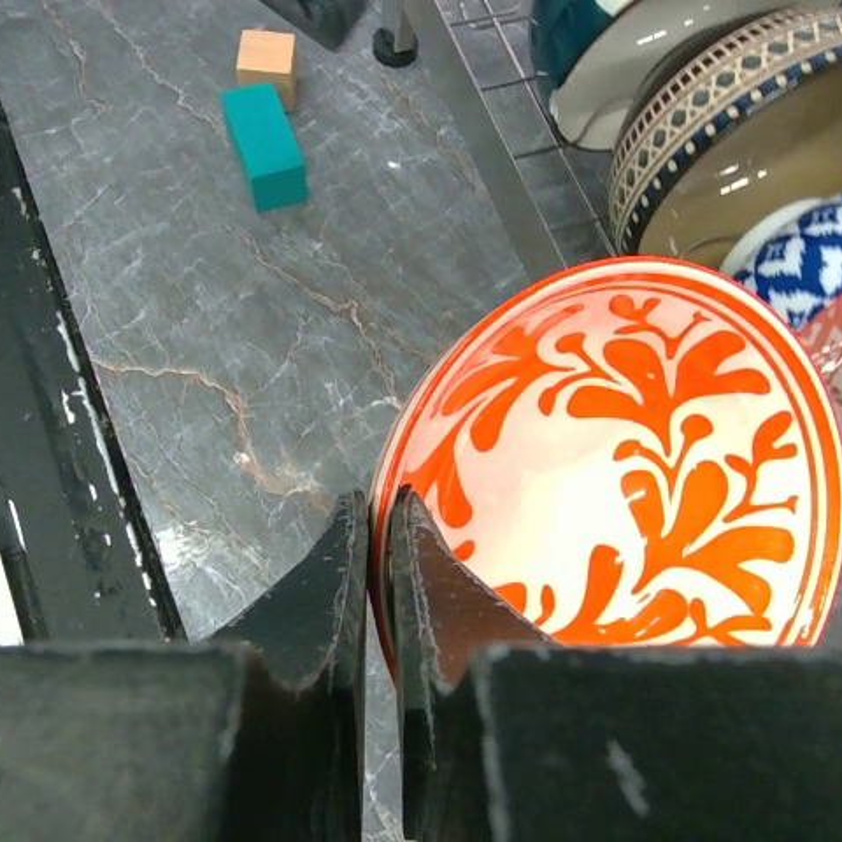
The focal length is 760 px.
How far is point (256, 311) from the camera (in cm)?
32.9
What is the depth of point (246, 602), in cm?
28.4
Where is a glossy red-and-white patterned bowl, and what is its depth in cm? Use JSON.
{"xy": [614, 448], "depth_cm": 19.1}
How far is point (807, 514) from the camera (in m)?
0.176
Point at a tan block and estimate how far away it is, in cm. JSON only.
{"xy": [267, 48], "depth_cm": 35.2}
